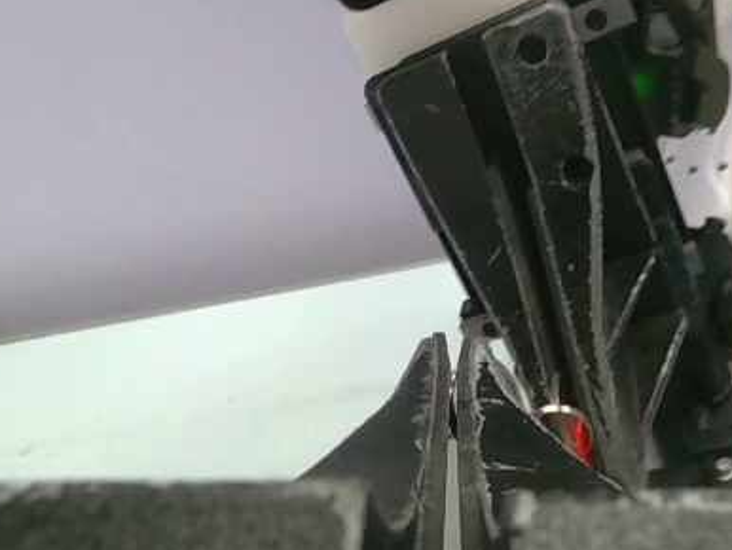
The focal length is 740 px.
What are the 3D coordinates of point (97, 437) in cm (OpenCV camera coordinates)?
(-23.0, 14.0, 67.6)

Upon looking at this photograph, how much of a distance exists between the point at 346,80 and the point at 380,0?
544 mm

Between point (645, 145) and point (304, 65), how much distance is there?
1.857ft

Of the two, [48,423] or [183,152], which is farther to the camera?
[183,152]

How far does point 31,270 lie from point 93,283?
0.222 feet

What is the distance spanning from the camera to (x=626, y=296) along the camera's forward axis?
196 millimetres

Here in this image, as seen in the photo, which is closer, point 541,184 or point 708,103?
point 541,184

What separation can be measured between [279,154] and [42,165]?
24.6 centimetres

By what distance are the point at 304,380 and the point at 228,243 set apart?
243 mm

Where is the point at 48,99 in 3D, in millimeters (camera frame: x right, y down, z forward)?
(-311, -174, 771)

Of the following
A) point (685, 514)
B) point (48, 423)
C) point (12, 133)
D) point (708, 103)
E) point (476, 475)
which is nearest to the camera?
point (685, 514)

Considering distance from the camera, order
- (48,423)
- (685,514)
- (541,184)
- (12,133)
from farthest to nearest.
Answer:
(12,133), (48,423), (541,184), (685,514)

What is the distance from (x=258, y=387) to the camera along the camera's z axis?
67.1 centimetres

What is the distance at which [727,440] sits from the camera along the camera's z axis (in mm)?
471

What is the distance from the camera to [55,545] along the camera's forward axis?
35 mm

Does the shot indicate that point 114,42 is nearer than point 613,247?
No

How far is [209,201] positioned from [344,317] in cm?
21.1

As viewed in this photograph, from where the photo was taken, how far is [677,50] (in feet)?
1.005

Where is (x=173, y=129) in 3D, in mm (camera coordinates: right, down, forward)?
(-193, -148, 781)

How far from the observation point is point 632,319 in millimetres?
211

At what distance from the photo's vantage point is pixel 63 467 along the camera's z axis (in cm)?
65.5

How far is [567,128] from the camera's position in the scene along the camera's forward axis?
0.184m

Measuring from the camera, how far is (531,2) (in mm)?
198
